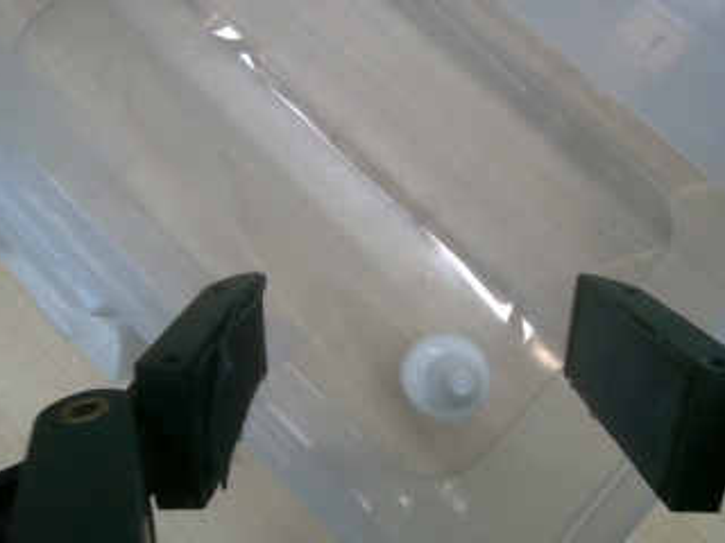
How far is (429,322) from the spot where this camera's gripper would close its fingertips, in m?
0.12

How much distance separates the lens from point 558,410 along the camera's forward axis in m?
0.22

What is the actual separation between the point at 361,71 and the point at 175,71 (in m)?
0.09

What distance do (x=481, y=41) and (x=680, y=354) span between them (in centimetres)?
21.4

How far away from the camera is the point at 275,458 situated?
218 millimetres

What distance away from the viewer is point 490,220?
0.23 m

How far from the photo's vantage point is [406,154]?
0.24 metres

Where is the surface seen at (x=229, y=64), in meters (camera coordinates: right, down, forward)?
(-0.066, -0.103, 0.245)

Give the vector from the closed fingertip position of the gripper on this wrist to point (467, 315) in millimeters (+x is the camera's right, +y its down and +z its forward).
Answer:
(37, 14, 112)

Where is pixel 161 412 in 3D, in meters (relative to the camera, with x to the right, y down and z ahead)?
(-0.027, 0.019, 0.068)

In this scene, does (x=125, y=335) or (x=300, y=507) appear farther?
(x=300, y=507)

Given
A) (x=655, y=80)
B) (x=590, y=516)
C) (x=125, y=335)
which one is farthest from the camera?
(x=655, y=80)

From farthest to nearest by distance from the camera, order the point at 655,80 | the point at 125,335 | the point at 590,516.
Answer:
the point at 655,80 → the point at 590,516 → the point at 125,335

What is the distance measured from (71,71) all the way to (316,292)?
0.17m

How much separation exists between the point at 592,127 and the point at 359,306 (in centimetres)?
14.1

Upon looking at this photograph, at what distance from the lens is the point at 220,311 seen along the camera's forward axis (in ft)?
0.27

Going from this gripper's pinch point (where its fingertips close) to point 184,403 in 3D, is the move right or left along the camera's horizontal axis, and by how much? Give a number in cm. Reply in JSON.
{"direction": "left", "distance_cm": 3.5}

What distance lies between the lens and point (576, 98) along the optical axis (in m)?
0.24

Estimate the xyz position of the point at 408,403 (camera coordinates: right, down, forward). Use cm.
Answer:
(2.1, 5.9, 21.9)

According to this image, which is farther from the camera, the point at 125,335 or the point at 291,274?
the point at 291,274

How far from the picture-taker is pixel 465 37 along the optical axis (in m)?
0.24

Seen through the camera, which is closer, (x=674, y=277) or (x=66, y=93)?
(x=674, y=277)

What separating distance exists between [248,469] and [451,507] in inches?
3.57

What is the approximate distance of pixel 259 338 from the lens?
0.313 feet

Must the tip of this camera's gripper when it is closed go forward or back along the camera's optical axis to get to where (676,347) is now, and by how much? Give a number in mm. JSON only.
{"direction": "back", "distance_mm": 41}

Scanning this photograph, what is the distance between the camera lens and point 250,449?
0.22 m

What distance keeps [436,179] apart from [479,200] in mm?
22
